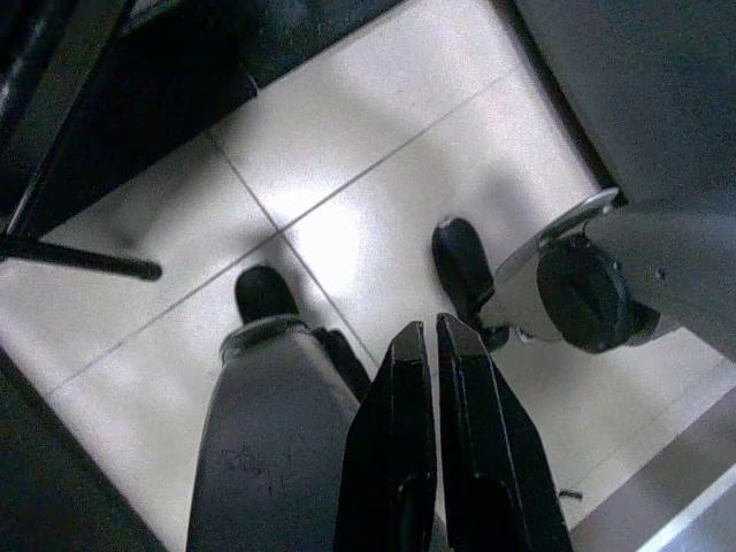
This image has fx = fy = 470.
d(pixel (564,113), the round black joint cap located at (585,294))	46.1 centimetres
d(pixel (530,499), pixel (480,197))	61.5 centimetres
foreground pick, pixel (445,274) vs the round black joint cap located at (585,294)	the round black joint cap located at (585,294)
Euclidean distance pixel (262,83) to pixel (582,207)	42.4 centimetres
direct distance pixel (445,274)–pixel (625,414)	38.1 centimetres
closer: pixel (625,414) or pixel (582,207)	pixel (582,207)
